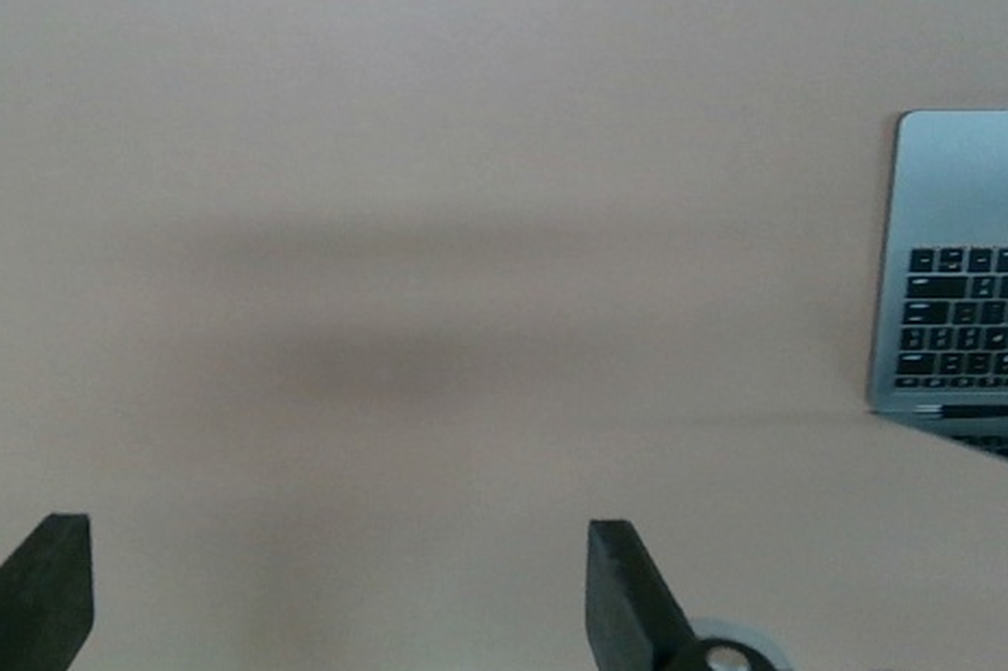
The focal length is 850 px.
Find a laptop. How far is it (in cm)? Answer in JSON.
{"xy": [982, 288], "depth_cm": 56.3}
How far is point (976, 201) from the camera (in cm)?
55.2
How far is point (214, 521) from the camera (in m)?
0.62
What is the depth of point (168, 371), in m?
0.59
